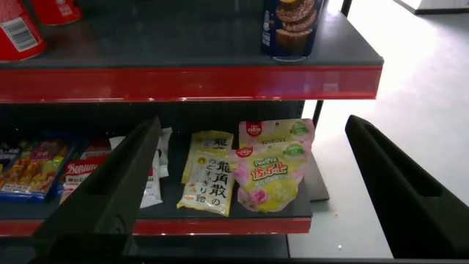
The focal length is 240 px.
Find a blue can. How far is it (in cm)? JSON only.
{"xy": [290, 15], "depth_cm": 24.8}
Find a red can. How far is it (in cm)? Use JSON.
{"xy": [57, 12], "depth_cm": 39.0}
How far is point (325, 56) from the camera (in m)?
0.291
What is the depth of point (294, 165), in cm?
53.3
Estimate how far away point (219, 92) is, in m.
0.290
